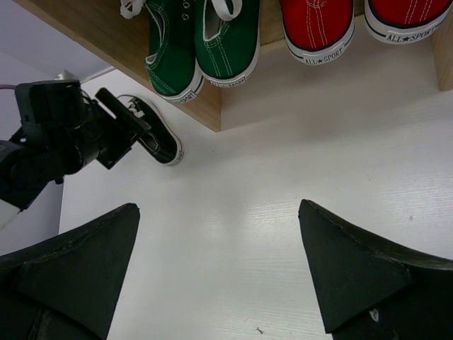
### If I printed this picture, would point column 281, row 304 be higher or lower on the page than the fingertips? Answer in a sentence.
In the picture, point column 281, row 304 appears lower than the fingertips.

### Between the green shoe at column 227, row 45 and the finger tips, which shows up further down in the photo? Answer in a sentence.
In the photo, the finger tips appear further down.

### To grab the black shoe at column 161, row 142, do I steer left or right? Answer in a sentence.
Compared with the jaws, the black shoe at column 161, row 142 is off to the left.

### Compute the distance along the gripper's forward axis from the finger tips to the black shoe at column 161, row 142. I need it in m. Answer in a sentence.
Ignoring sideways offset, the black shoe at column 161, row 142 is ahead of the fingertips along the approach axis by 0.328 metres.

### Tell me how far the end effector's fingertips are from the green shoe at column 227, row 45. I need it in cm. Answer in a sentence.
Measured at the fingertips, my distance to the green shoe at column 227, row 45 is 17.1 centimetres.

